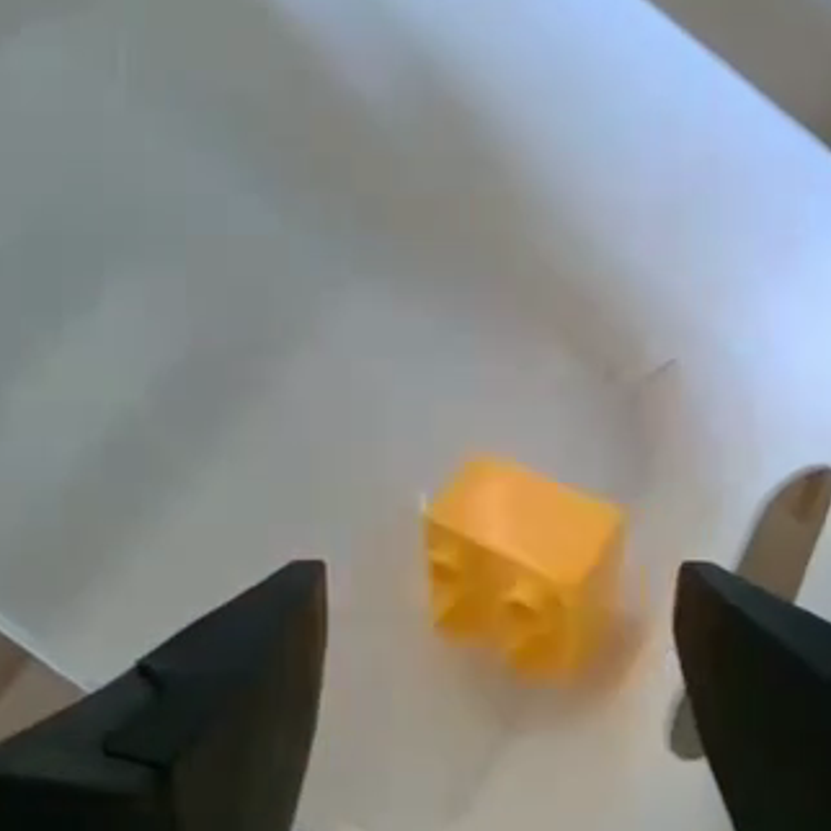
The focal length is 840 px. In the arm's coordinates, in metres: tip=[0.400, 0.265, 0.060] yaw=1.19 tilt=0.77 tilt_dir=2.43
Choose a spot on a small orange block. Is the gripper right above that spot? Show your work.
Small orange block: pixel (522, 538)
Going straight down, the gripper lands at: (387, 672)
Error right in the picture ~ 0.017 m
Error up in the picture ~ 0.022 m
Picture right, in the arm's axes = (cos(yaw), sin(yaw)) = (cos(1.19), sin(1.19)) = (0.372, 0.928)
Picture up, in the arm's axes = (-sin(yaw), cos(yaw)) = (-0.928, 0.372)
Move = error right * picture right + error up * picture up = 0.017 * (0.372, 0.928) + 0.022 * (-0.928, 0.372) = (-0.014, 0.024) m
Goal = tip + move = (0.400, 0.265) + (-0.014, 0.024) = (0.386, 0.289) m
Distance to move = sqrt((-0.014)**2 + 0.024**2) = 0.028 m
Lined up (within 0.02 m)? 0.028 >= 0.02, so no
